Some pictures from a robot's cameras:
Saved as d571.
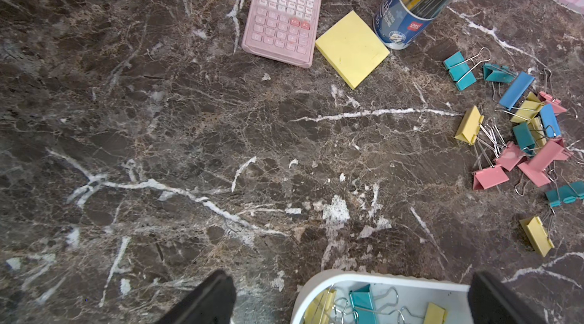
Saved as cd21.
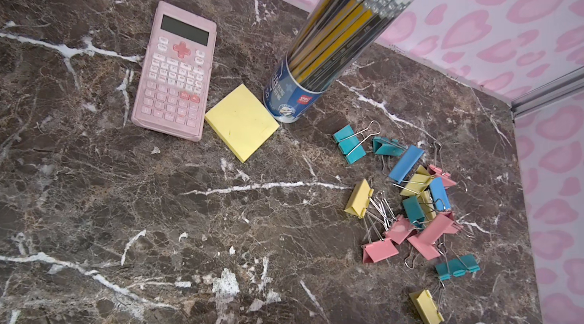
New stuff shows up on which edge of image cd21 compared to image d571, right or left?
right

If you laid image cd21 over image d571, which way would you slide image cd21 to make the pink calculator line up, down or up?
up

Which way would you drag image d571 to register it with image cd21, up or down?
down

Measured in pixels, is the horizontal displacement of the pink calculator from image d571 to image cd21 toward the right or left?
left

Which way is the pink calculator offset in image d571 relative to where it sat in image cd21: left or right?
right

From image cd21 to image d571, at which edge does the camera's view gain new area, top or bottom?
bottom

